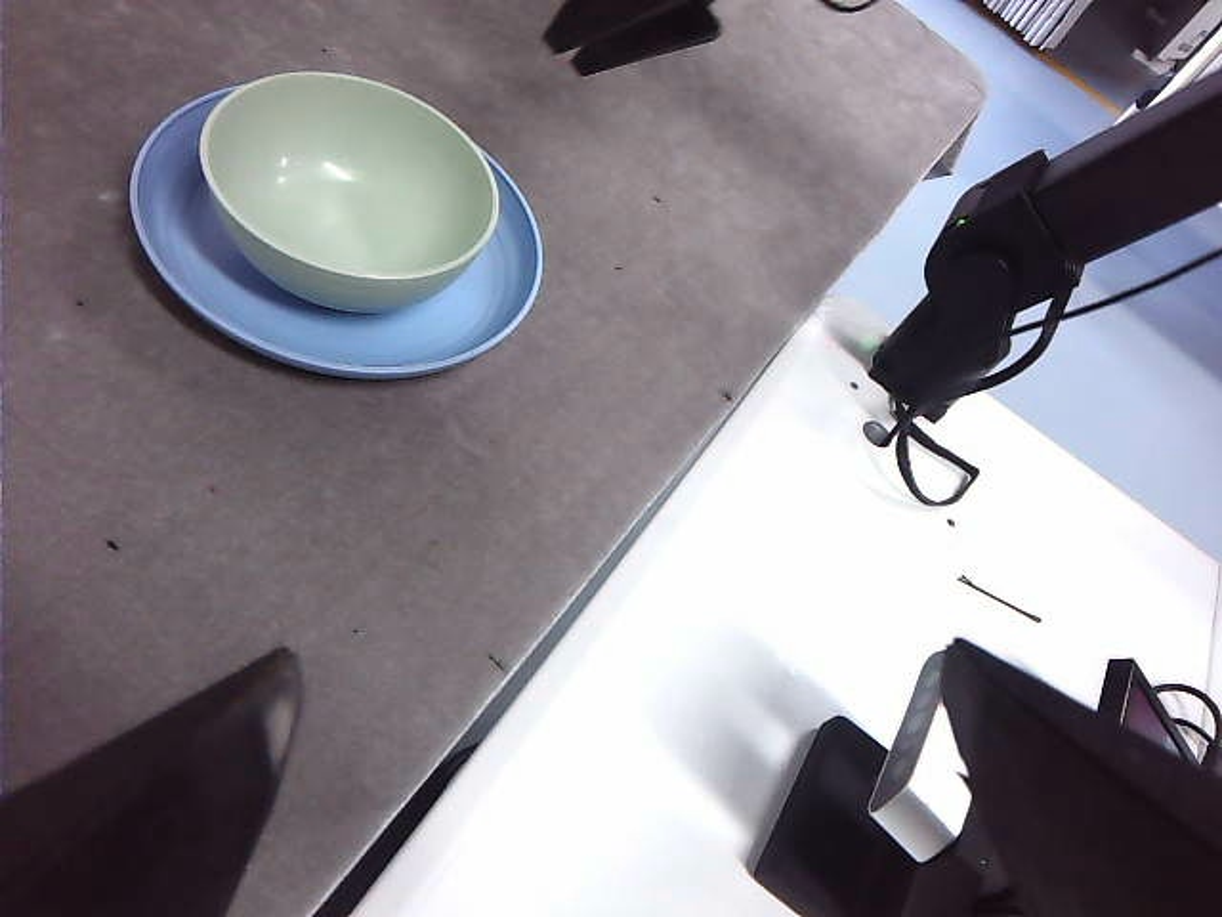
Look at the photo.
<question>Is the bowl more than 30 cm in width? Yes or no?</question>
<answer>No</answer>
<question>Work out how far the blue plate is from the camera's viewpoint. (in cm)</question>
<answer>44.7 cm</answer>
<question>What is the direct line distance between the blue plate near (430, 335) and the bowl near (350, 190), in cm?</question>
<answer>10.1 cm</answer>
